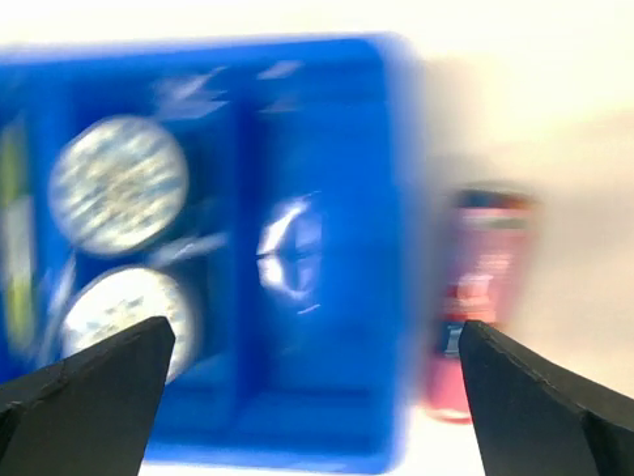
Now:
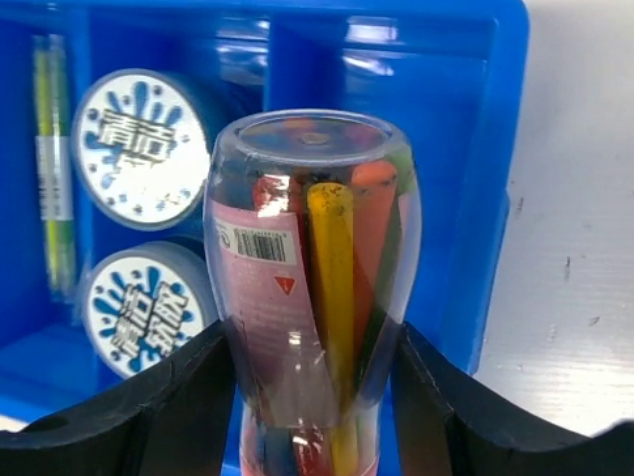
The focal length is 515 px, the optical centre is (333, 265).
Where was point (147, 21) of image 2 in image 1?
[112, 90]
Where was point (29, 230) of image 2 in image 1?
out of view
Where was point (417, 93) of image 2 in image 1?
[335, 133]
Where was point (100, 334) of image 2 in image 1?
hidden
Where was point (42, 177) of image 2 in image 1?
[5, 242]
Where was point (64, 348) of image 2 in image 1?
hidden
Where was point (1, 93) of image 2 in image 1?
out of view
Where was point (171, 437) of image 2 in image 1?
on the gripper
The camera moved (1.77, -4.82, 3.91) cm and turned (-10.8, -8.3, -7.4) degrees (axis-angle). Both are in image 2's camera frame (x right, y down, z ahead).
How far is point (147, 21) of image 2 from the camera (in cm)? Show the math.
Same point in image 1: (112, 90)
Lens distortion: small
Corrected for the turn = (112, 90) rotated by (10.8, 8.3, 7.4) degrees = (211, -39)
Disparity in x = 211 - 147 = 64 px
Pixels from centre = 211 - 333 = -122 px
Depth = (focal length × move right - pixels from centre × move ahead) / disparity = (515 × 1.77 - (-122) × 3.91) / 64 = (911.55 - (-477.02)) / 64 = 1388.57 / 64 = 21.7 cm
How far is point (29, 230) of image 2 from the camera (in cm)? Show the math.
Same point in image 1: out of view, so can't triangulate
Estimated depth ≈ 29.5 cm
